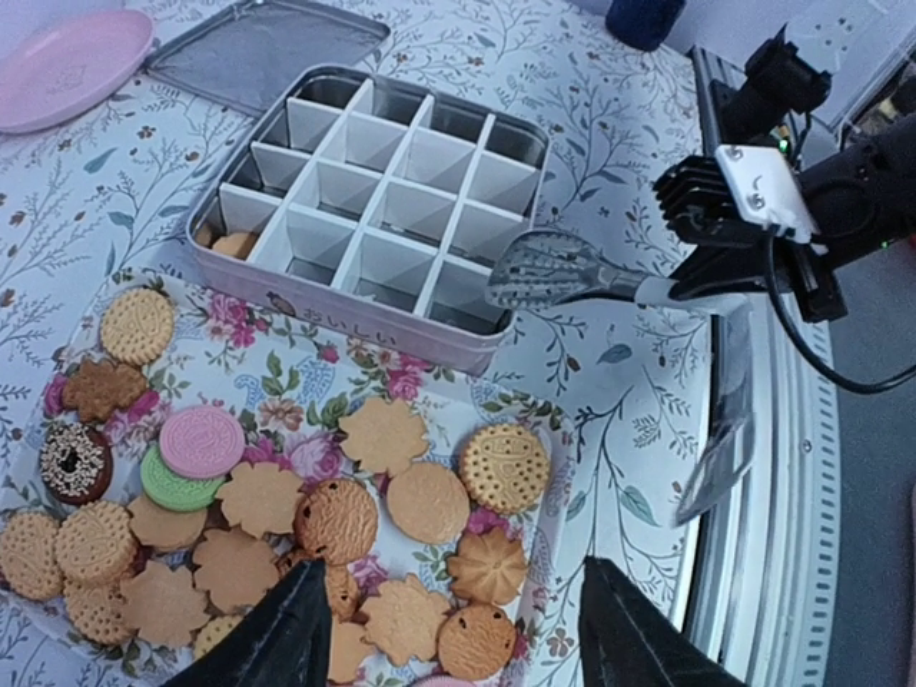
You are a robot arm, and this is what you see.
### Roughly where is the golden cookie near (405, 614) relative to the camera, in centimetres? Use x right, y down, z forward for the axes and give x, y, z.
(-2.2, 12.9, 20.1)

